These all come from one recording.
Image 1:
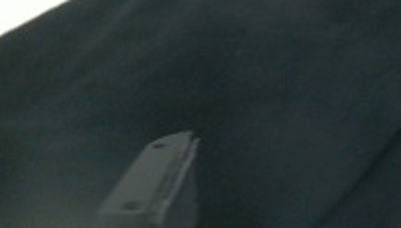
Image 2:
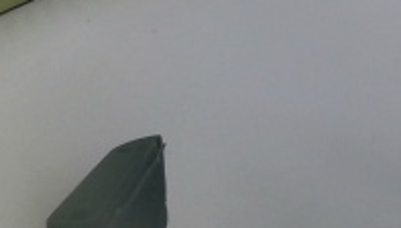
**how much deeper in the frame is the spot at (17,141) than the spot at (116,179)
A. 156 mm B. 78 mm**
A

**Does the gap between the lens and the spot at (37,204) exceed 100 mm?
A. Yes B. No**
A

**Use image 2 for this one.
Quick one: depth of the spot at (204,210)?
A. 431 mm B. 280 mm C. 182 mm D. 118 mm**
C

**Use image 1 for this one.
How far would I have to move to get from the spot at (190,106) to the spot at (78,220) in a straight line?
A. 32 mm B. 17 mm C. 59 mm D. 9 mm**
C

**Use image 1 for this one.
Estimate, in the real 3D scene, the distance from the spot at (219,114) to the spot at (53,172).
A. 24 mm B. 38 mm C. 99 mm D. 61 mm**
D

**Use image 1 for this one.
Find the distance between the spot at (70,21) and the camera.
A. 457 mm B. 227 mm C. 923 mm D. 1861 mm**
B

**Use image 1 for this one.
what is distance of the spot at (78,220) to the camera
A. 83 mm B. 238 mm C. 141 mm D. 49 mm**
C

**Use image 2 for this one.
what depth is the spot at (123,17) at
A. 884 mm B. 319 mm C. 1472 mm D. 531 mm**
B

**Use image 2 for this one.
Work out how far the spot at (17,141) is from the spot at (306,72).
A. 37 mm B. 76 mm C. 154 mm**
C

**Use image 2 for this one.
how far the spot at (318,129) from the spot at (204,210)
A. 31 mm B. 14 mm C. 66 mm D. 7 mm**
C

